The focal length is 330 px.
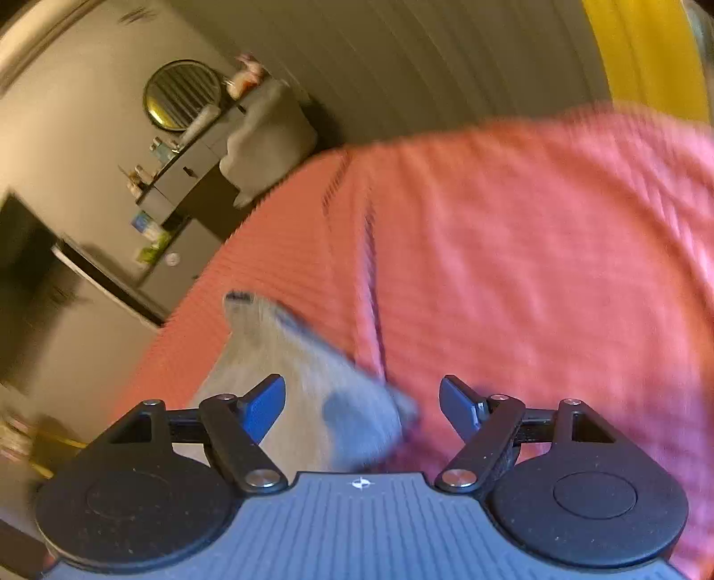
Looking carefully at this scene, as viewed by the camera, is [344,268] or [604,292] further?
[344,268]

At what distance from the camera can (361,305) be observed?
0.24 m

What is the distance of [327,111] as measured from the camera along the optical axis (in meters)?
1.45

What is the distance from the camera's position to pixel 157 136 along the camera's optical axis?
139.4 centimetres

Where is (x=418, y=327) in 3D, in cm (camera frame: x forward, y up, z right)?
(20.5, -1.5, 3.5)

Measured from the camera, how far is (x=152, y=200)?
1231mm

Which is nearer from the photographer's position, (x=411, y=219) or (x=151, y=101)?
(x=411, y=219)

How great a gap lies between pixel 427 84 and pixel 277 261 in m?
0.96

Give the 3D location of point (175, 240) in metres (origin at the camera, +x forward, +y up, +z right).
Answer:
(1.284, 0.271, -0.801)

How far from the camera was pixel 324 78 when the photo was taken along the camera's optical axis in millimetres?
1221

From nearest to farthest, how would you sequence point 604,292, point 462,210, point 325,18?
point 604,292 → point 462,210 → point 325,18

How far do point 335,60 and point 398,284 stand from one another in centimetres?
128.1

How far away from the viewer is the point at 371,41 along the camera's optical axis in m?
0.90

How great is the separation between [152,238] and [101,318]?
1.974 ft

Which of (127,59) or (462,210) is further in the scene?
(127,59)

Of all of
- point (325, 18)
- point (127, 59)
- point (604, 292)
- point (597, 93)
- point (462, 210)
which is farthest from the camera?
point (127, 59)

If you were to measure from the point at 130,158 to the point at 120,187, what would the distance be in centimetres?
16.6

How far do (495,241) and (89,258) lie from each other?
5.639 ft

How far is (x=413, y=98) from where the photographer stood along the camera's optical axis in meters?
1.05

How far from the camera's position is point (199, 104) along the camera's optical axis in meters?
1.48

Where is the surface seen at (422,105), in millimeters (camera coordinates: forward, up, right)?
(1061, 721, 225)

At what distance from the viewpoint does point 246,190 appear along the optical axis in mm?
1316

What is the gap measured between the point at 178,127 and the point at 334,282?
5.853 feet
